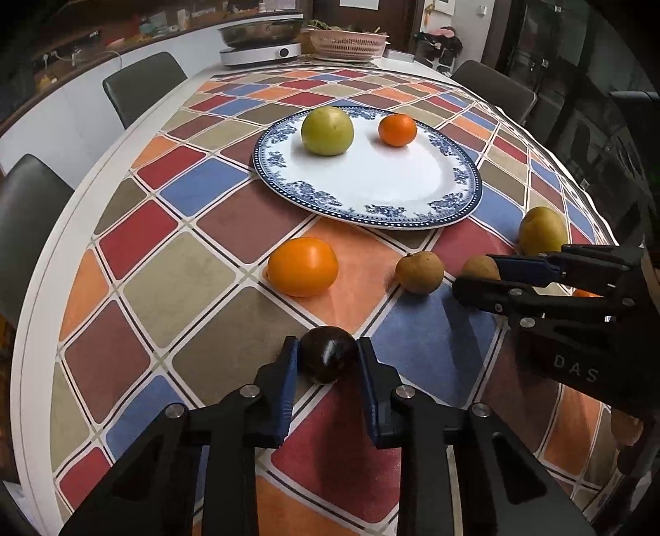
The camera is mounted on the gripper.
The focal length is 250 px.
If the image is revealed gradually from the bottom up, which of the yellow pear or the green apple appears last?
The green apple.

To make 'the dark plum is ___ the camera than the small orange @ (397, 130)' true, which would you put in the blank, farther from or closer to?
Closer to.

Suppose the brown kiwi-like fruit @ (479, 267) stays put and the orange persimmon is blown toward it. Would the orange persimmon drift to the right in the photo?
Yes.

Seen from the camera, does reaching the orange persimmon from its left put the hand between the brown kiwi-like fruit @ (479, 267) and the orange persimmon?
No.

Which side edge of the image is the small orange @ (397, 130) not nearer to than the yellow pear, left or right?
Right.

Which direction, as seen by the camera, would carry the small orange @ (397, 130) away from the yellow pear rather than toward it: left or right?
Left.

